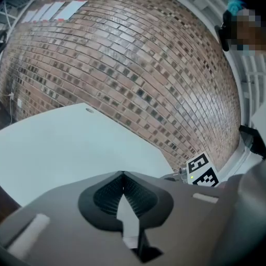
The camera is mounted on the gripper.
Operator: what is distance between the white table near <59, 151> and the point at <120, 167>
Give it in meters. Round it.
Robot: Somewhere around 0.19 meters.
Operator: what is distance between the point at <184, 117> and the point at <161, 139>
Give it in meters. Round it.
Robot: Somewhere around 0.30 meters.
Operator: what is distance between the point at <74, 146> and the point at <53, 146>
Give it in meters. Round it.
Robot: Somewhere around 0.06 meters.
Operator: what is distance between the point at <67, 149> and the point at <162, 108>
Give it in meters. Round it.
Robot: Somewhere around 0.67 meters.
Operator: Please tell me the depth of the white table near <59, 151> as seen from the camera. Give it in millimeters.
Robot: It's roughly 135 millimeters from the lens.
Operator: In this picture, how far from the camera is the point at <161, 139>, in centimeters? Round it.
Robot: I'd say 75 centimeters.
